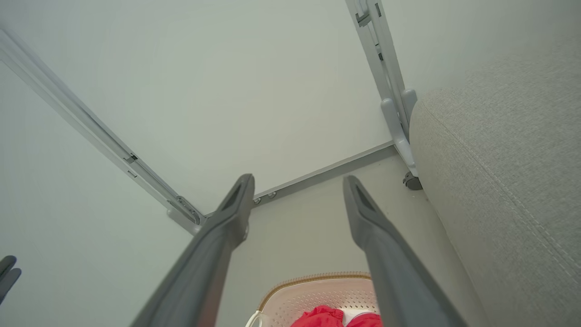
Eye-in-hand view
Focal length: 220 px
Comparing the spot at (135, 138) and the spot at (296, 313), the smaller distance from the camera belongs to the spot at (296, 313).
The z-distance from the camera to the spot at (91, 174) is 72.4 centimeters.
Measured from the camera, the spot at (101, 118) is 83.9 centimeters away.
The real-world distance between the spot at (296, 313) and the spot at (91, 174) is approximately 77.5 centimeters.
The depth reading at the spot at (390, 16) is 59.1 centimeters.
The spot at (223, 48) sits 67.3 centimeters from the camera.
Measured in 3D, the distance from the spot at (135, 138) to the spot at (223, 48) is 52.3 centimeters.
